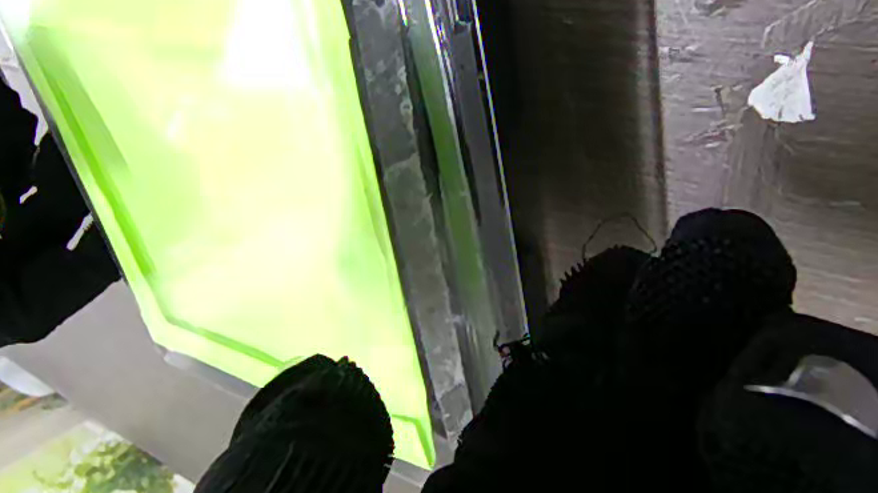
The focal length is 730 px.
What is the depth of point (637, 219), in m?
0.18
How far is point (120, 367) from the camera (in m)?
0.54
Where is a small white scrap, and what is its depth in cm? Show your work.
Pixel: (781, 97)
Edge pixels: (780, 55), (780, 121)
Size in the image = 121 - 55 = 66 px
True size: about 1.3 cm
Distance = focal length * true size / size in the image = 730 * 1.3 / 66 = 14.4 cm
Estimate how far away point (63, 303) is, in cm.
24.2
